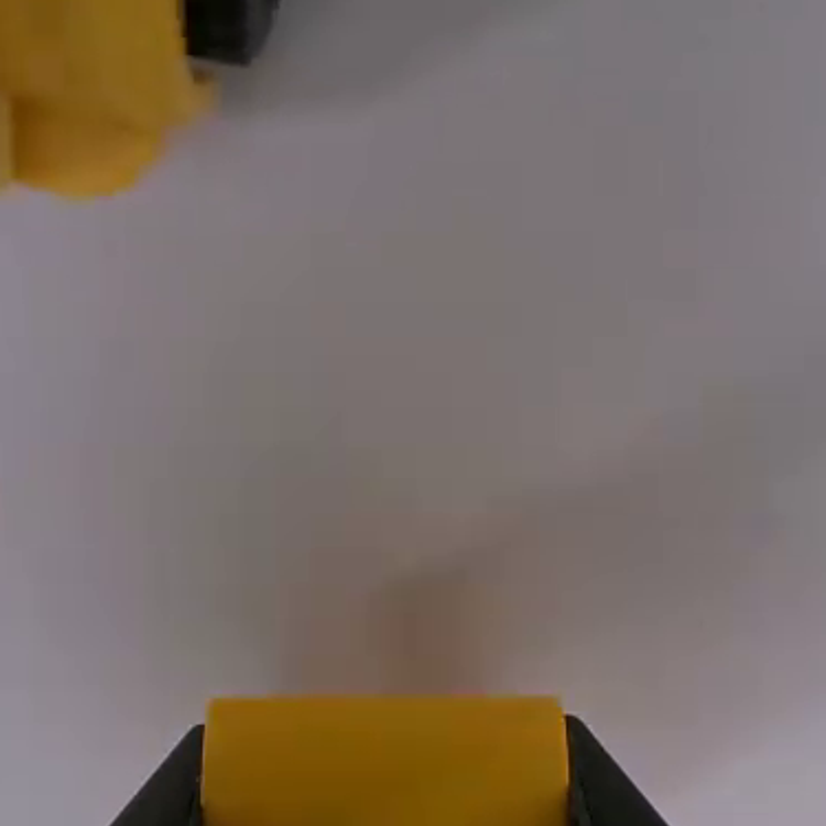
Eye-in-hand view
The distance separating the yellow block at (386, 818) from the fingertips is 0.023 metres.
